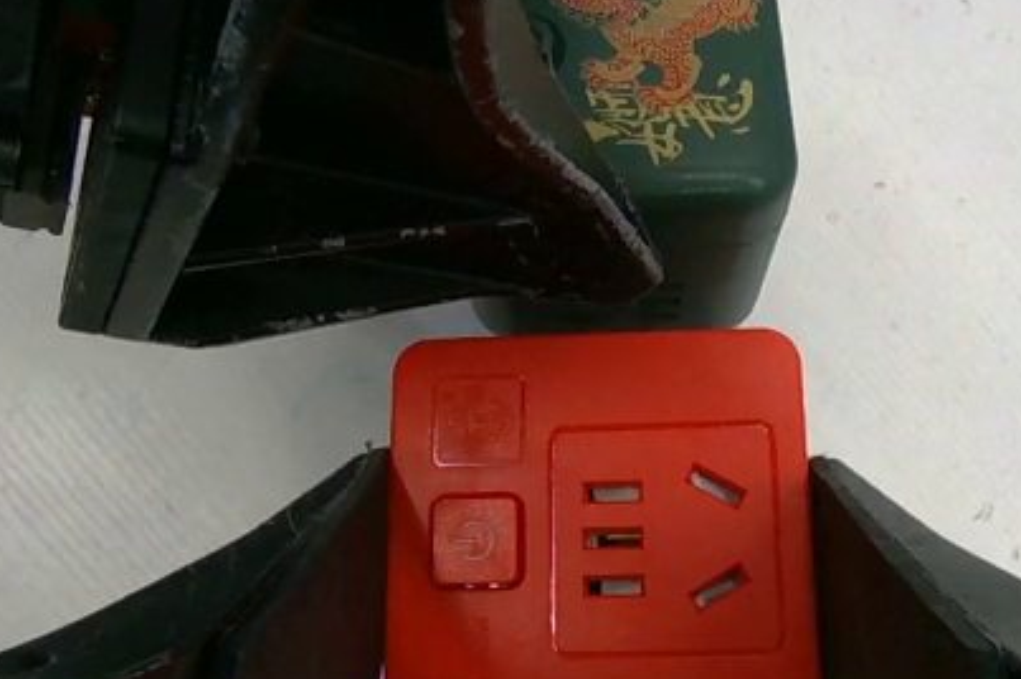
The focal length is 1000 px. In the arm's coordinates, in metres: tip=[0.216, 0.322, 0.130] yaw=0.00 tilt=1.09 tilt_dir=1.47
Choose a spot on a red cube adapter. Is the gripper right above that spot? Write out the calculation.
Red cube adapter: at (604, 545)
Going straight down, the gripper lands at: (601, 482)
Offset right in the image ≈ -0.002 m
Offset up in the image ≈ -0.010 m
Image right, in the arm's axes = (cos(yaw), sin(yaw)) = (cos(0.00), sin(0.00)) = (1.000, 0.000)
Image up, in the arm's axes = (-sin(yaw), cos(yaw)) = (0.000, 1.000)
Move = offset right × image right + offset up × image up = -0.002 × (1.000, 0.000) + (-0.010) × (0.000, 1.000) = (-0.002, -0.010) m
New position = tip + move = (0.216, 0.322) + (-0.002, -0.010) = (0.214, 0.312) m
Length of the move = √((-0.002)² + (-0.010)²) = 0.010 m
Lined up (within 0.02 m)? 0.010 < 0.02, so yes
